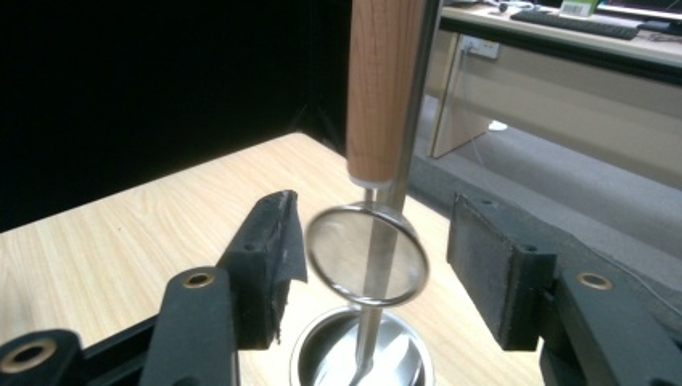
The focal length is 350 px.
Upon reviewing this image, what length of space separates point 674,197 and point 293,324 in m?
2.20

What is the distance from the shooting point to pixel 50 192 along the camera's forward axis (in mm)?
797

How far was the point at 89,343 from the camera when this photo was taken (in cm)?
36.6

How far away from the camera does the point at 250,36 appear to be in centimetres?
100.8

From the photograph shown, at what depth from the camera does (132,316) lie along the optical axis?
393 mm

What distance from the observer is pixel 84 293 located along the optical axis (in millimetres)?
413

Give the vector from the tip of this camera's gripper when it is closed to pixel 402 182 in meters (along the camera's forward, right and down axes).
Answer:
(0.100, 0.029, -0.013)

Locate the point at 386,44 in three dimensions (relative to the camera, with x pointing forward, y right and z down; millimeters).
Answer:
(120, 16, -51)

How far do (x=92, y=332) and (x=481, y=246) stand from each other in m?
0.44

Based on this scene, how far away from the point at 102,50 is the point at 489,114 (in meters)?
1.51

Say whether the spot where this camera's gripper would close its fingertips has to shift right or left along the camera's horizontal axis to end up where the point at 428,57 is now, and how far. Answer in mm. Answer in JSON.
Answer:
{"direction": "right", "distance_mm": 34}

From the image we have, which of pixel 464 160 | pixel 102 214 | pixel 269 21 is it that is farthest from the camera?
pixel 464 160

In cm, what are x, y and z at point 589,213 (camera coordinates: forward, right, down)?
(162.5, 116.6, 9.6)

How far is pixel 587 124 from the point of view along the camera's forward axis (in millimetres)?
1347

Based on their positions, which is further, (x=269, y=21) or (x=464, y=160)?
(x=464, y=160)

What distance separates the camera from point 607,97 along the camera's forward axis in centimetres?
126.7

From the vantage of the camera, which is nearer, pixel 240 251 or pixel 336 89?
pixel 240 251

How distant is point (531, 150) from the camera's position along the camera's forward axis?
206.3 centimetres

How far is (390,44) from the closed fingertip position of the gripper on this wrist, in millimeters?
59

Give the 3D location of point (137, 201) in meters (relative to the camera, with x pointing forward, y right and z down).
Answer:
(0.549, -0.320, 0.014)

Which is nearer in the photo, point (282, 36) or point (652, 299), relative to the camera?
point (282, 36)

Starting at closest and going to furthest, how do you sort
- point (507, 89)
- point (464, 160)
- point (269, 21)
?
point (269, 21) → point (507, 89) → point (464, 160)

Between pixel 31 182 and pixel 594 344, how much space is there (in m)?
1.01

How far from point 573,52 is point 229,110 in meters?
0.96

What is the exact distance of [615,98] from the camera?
4.099ft

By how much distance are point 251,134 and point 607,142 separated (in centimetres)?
132.3

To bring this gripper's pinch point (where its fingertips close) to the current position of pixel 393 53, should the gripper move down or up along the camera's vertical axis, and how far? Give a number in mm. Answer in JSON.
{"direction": "up", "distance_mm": 55}
